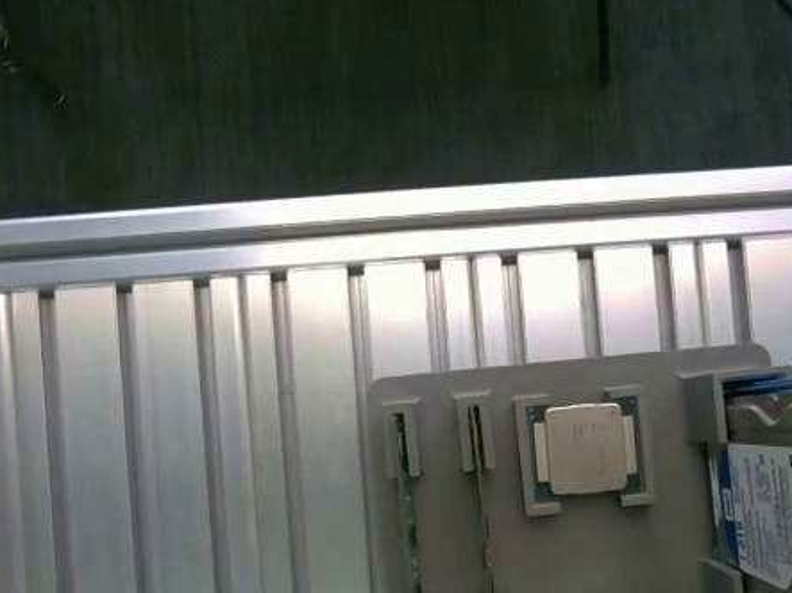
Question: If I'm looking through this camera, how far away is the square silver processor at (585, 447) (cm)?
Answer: 34.3 centimeters

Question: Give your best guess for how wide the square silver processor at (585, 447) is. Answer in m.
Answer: 0.039 meters

